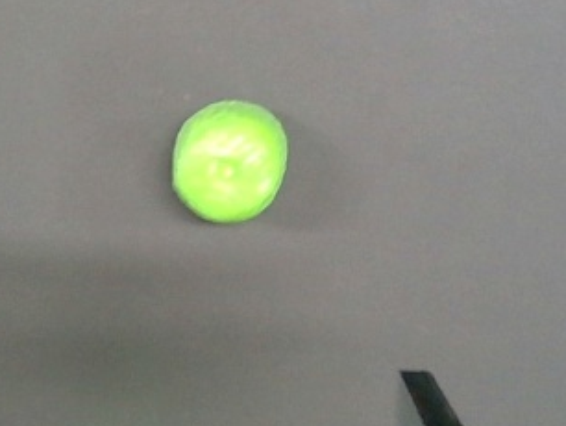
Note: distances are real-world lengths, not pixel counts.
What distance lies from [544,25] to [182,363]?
33.7 centimetres

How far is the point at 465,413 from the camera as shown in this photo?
0.541 m

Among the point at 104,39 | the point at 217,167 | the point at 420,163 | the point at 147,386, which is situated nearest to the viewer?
the point at 217,167

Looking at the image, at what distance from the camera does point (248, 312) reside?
512 mm

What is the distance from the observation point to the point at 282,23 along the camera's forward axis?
45.8 centimetres

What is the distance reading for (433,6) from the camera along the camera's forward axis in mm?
460

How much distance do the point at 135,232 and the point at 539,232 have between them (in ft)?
0.902

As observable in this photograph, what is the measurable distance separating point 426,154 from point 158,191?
18.2cm

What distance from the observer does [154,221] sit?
490mm

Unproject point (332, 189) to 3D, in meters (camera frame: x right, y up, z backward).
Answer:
(0.032, 0.016, -0.490)

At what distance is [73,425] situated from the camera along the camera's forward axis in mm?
530

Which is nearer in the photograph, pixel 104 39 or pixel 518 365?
pixel 104 39

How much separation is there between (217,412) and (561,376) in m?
0.246

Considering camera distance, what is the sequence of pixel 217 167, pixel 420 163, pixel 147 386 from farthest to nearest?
pixel 147 386, pixel 420 163, pixel 217 167

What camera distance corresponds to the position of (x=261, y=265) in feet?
1.649

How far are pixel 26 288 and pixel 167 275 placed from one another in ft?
0.330

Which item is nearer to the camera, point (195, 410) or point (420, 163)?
point (420, 163)

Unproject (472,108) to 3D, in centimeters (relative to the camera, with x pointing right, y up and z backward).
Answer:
(12.4, 7.0, -48.0)

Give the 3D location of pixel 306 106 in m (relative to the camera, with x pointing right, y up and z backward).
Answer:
(0.015, 0.071, -0.474)

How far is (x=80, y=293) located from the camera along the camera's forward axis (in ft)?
1.646

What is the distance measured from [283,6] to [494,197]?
0.627 ft

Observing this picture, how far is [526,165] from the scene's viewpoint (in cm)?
49.3

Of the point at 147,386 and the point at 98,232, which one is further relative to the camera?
the point at 147,386
